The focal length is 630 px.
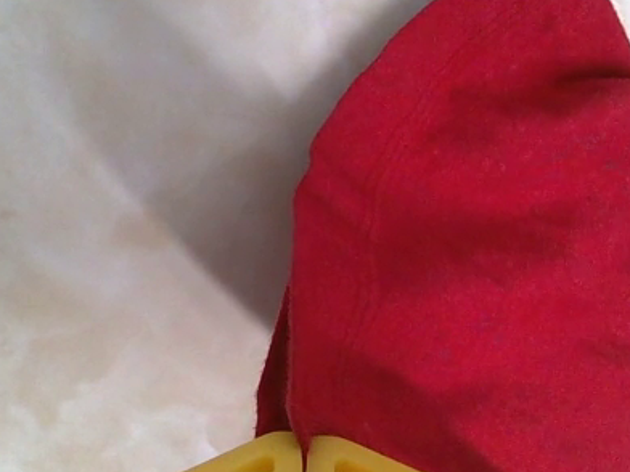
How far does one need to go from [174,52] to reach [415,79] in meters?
0.070

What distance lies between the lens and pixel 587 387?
9.47 inches

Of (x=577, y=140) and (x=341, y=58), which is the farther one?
(x=577, y=140)

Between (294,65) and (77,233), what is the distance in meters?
0.071

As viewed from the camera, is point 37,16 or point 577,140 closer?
point 37,16

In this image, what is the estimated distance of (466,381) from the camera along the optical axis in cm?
20.3

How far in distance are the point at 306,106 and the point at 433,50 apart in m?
0.043

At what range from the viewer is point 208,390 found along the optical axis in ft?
0.520

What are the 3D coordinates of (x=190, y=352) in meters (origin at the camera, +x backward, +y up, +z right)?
(-0.155, -0.029, -0.031)

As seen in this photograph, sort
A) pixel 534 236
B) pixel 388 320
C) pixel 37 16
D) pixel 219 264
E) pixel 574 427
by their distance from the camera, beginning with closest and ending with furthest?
pixel 37 16 < pixel 219 264 < pixel 388 320 < pixel 534 236 < pixel 574 427

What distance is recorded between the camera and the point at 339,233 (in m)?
0.175

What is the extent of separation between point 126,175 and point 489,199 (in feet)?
0.367

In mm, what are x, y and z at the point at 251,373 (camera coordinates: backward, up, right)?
(-165, -36, -17)

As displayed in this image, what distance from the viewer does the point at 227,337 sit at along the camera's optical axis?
16.1cm

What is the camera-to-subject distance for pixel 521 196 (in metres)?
0.206

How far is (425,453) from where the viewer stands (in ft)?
0.653

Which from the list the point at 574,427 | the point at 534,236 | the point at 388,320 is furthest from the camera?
the point at 574,427

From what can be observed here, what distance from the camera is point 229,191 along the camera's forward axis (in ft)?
0.520

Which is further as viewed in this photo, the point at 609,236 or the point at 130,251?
the point at 609,236

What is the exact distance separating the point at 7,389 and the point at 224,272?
56 millimetres

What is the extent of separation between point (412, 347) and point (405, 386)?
1.2cm

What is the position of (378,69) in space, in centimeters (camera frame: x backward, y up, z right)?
(-17.5, 4.6, 1.7)

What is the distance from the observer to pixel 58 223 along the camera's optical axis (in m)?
0.136
